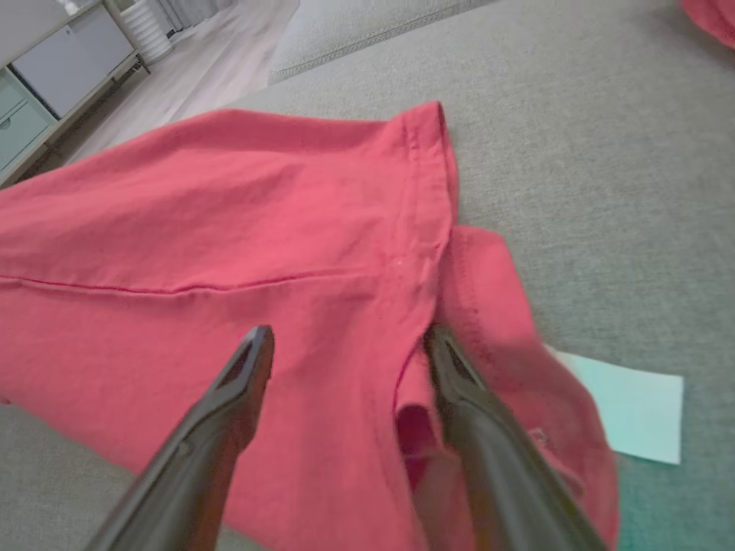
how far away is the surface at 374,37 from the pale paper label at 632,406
around 52.9 centimeters
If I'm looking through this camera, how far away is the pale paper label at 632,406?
around 10.8 centimeters
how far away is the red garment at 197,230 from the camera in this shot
around 17.3 centimeters
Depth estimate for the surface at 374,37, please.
around 50.6 centimeters
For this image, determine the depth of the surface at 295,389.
around 13.1 centimeters
